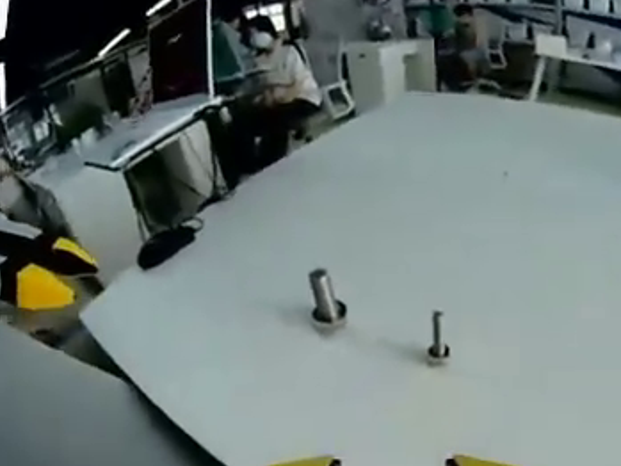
- I need to know: is the table located at (580,223) nearer the camera than the stud located at (438,338) is? Reply YES or NO.
- NO
- So how much further back is the spot at pixel (121,79) than the spot at pixel (472,251), then? Use metres. A rough figure will do. Reply in plain English.
- Something like 3.73 meters.
- Find the depth of the post located at (324,299). Use metres. A rough figure will do. Reply in plain English.
- The post located at (324,299) sits about 0.35 meters away.
- Looking at this photo, would you say the spot at pixel (408,340) is nearer to the camera than the spot at pixel (95,201)? Reply YES or NO.
- YES
- farther from camera: the spot at pixel (175,457) than the spot at pixel (445,274)? Reply YES or NO.
- NO
- How far is the post located at (324,299) away from the stud located at (438,338)? Use metres. A rough figure will do. Reply in plain English.
- Approximately 0.11 meters.
- From where this photo was taken, how far away is the spot at pixel (596,61)? Use metres. A rough figure will do. Reply in plain English.
- I'd say 1.94 meters.
- Quick check: how far is the table located at (580,223) from the spot at pixel (121,79)? Use metres. A rough figure will do. Reply in plain English.
- Somewhere around 5.10 meters.
